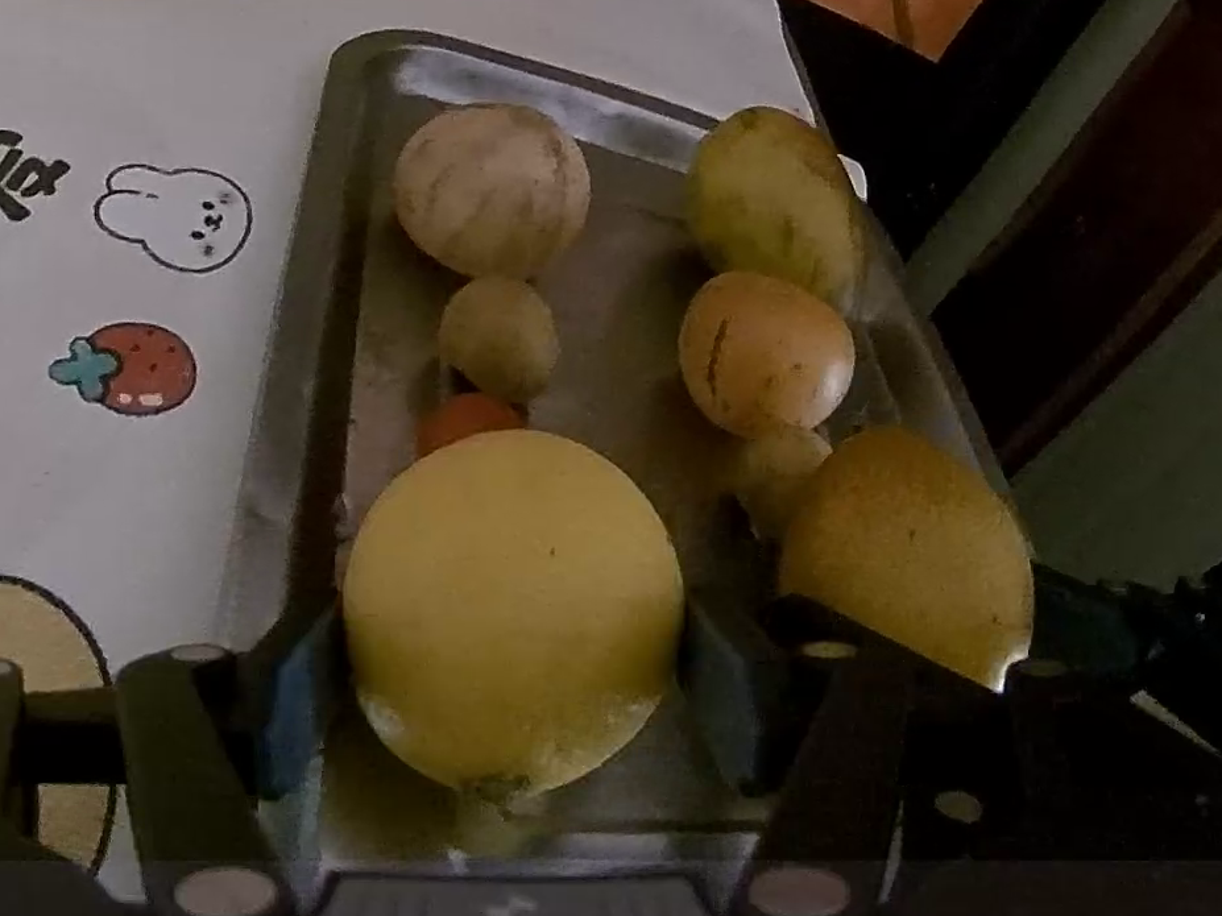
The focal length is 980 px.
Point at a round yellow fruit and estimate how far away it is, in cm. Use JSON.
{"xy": [514, 579], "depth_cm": 13.0}
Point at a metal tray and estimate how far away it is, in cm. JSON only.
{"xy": [353, 377], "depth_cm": 22.0}
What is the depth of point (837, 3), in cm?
90.8
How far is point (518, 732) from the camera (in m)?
0.13
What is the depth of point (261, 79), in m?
0.29
